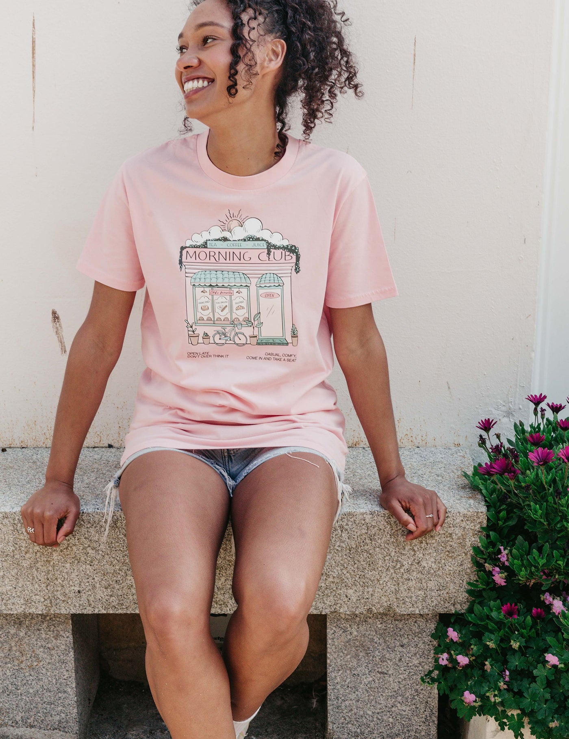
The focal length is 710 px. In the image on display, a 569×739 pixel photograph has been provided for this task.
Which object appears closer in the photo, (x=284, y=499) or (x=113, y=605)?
(x=284, y=499)

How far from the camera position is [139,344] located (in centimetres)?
253

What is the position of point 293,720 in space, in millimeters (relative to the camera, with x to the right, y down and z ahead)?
(31, 1173, 2375)

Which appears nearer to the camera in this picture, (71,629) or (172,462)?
(172,462)

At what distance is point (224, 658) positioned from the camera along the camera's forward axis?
163 centimetres

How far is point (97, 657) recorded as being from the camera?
8.46 ft

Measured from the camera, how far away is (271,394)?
1.89 metres

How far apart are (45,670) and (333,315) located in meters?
1.40

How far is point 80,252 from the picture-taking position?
2.48 m

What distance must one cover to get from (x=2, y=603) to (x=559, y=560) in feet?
5.09

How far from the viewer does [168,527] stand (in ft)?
5.17

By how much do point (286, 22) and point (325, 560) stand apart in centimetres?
139

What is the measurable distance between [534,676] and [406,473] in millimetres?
700

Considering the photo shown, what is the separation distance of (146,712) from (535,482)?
1516mm

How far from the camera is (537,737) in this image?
1.83 metres

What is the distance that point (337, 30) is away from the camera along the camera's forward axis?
202 centimetres

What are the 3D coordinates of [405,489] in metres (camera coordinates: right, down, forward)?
(0.34, 0.33, 1.98)

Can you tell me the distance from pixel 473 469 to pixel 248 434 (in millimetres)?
852

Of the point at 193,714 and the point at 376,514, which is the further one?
the point at 376,514

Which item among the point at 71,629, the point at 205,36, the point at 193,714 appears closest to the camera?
the point at 193,714

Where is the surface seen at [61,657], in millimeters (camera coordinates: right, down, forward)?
(-683, 883, 2184)

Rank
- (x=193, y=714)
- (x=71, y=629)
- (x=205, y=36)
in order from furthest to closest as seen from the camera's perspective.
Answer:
(x=71, y=629) → (x=205, y=36) → (x=193, y=714)

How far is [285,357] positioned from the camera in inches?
74.9
